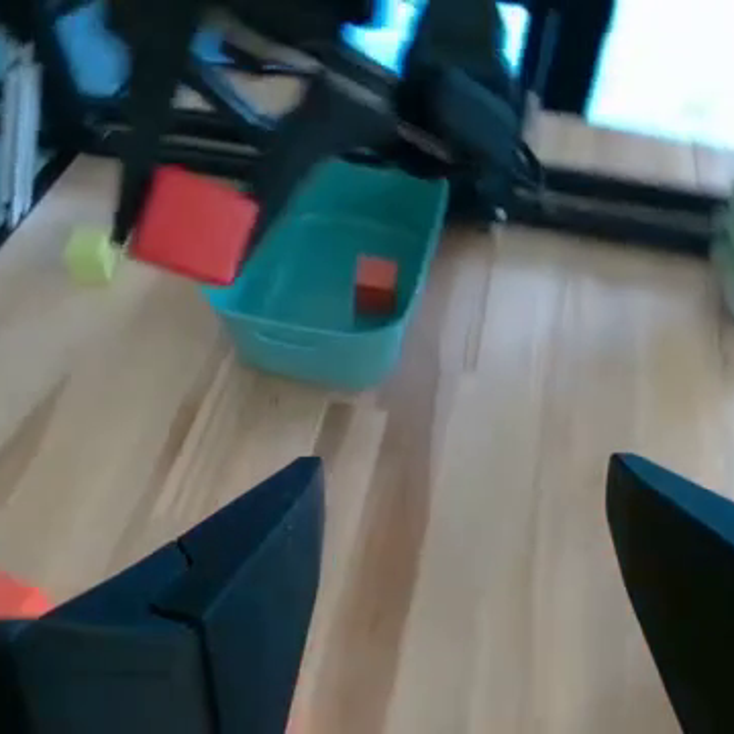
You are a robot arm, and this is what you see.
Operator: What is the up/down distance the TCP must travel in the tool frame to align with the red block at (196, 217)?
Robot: Up: 1.0 inches
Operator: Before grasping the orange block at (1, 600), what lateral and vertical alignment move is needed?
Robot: Left: 9.6 inches; down: 7.8 inches
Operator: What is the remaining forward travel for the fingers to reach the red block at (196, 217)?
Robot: Approx. 4.8 inches
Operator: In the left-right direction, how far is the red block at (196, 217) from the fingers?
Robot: Left: 3.2 inches
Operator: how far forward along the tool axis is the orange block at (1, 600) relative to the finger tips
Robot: Approx. 8.1 inches
